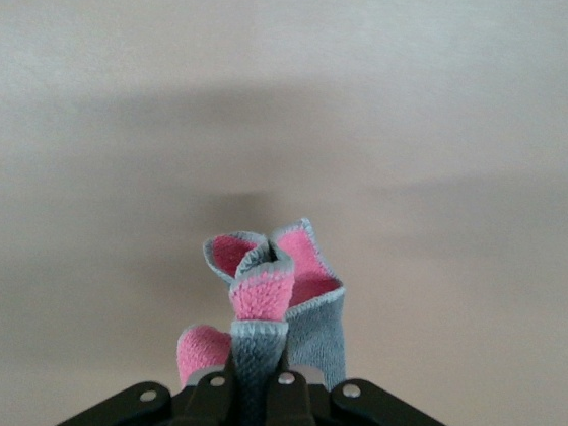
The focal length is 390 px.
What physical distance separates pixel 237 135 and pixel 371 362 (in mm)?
260

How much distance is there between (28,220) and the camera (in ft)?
1.23

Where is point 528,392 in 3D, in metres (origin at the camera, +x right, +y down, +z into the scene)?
(0.247, 0.180, 0.393)

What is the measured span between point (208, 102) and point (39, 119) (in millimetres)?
152

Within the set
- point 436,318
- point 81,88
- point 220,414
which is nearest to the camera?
point 220,414

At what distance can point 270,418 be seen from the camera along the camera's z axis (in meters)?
0.09

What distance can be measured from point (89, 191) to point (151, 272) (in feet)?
0.31

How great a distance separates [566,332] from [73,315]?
487 mm

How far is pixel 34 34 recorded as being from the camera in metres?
0.31

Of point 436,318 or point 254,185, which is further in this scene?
point 436,318

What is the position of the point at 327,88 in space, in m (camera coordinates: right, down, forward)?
(0.034, -0.099, 0.309)

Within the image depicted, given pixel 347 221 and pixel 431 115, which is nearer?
pixel 431 115

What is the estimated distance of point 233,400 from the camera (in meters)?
0.11

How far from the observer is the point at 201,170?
343mm

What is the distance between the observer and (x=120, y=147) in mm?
342

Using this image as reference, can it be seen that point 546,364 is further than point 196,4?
Yes

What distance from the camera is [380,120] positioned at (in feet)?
1.03

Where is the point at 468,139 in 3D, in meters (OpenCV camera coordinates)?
(0.149, -0.060, 0.313)

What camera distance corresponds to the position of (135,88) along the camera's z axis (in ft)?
1.06

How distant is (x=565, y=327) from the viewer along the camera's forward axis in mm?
365

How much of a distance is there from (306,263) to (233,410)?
0.10 meters

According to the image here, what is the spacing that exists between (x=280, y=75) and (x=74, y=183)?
21.0 cm

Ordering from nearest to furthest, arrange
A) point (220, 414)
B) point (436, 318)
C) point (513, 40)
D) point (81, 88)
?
point (220, 414)
point (513, 40)
point (81, 88)
point (436, 318)
